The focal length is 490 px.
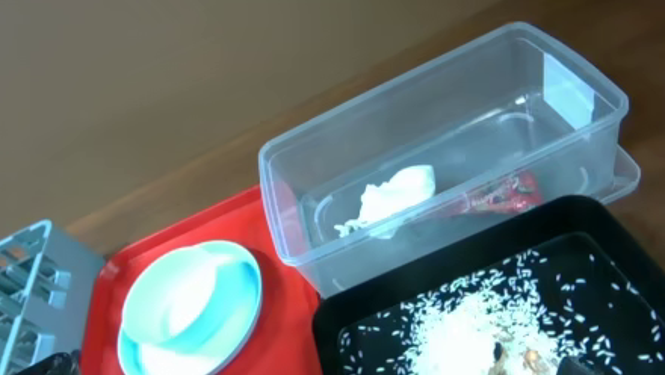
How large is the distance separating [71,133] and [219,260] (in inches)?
13.22

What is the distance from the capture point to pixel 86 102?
2.260 ft

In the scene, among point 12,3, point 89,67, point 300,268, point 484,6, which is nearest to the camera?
point 300,268

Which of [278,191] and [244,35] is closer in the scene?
[278,191]

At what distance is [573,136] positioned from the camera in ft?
1.324

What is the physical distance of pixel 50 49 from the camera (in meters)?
0.634

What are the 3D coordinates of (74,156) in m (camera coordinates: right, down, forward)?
(-0.396, -0.047, 0.738)

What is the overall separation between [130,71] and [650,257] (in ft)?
2.101

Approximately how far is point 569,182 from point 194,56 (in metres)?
0.505

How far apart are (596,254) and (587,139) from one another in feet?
0.325

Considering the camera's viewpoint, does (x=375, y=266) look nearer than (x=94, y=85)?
Yes

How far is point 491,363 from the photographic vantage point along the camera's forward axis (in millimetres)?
388

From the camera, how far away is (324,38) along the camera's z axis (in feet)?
2.342

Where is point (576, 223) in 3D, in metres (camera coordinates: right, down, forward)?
(0.216, 0.032, 0.441)

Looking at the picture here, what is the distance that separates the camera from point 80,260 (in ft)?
2.092

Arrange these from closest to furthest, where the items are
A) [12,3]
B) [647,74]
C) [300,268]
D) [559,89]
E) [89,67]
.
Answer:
[300,268]
[559,89]
[647,74]
[12,3]
[89,67]

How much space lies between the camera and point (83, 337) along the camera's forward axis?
0.580m

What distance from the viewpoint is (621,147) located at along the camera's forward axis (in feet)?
1.603

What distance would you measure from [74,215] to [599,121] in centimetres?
76.6

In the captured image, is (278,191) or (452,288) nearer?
(452,288)

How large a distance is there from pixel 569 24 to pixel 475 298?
415 millimetres

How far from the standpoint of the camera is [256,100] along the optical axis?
0.751 m

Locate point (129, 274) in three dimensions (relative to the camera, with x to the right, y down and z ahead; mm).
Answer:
(-272, 116, 644)
